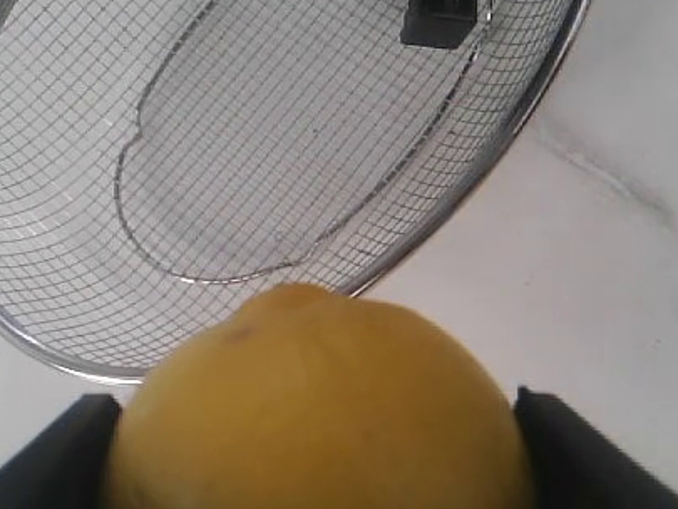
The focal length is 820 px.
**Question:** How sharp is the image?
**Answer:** Somewhat soft, with the nearest parts blurry

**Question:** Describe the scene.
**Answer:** A rounded yellow-orange object, possibly a lemon, fills the bottom of the view between the dark fingers of a gripper. Behind it, a silver wire mesh basket or strainer sits on a whitish surface with grey veining. A small black block-like part is visible at the top, over the mesh.

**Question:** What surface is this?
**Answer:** A pale, marble-like surface with grey veins

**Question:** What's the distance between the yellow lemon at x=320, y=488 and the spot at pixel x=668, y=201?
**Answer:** Taking depth into account, the yellow lemon at x=320, y=488 and the spot at pixel x=668, y=201 are 11.0 inches apart.

